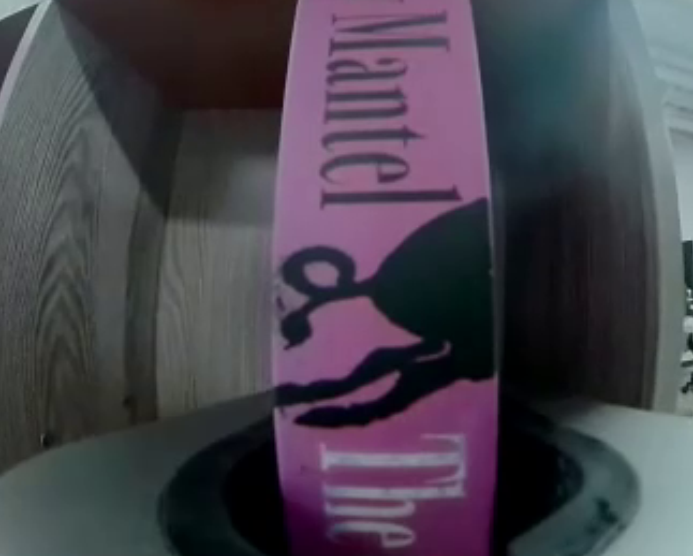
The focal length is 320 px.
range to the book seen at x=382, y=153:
6.6 cm
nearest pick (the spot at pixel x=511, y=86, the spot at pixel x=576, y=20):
the spot at pixel x=576, y=20
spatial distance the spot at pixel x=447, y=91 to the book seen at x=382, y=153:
2.2 cm
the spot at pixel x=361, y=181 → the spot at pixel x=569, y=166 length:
10.1 cm
